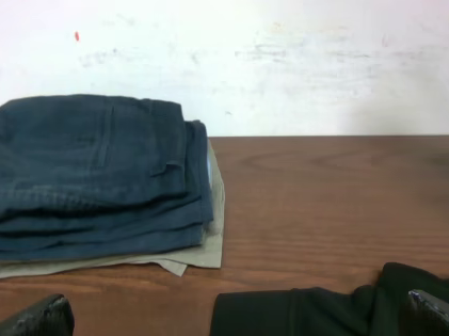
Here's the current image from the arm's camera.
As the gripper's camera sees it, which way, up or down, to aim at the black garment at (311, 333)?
down
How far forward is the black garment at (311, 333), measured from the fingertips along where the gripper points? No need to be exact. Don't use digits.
thirteen centimetres
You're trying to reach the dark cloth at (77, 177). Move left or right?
left
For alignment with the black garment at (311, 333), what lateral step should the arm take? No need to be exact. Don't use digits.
six centimetres right
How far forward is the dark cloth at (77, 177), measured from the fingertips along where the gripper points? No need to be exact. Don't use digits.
twenty-four centimetres
